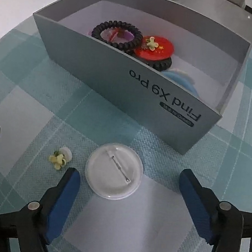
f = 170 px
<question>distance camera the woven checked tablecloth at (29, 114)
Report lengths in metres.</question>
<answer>Roughly 0.140 m from the viewpoint.</answer>
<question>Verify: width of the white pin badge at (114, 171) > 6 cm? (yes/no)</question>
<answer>No.</answer>
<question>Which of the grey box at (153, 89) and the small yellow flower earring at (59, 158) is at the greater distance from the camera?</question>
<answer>The small yellow flower earring is farther.</answer>
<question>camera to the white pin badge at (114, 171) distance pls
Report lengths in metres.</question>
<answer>0.120 m.</answer>
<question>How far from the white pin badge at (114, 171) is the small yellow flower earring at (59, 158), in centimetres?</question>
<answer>Estimated: 4.1 cm.</answer>
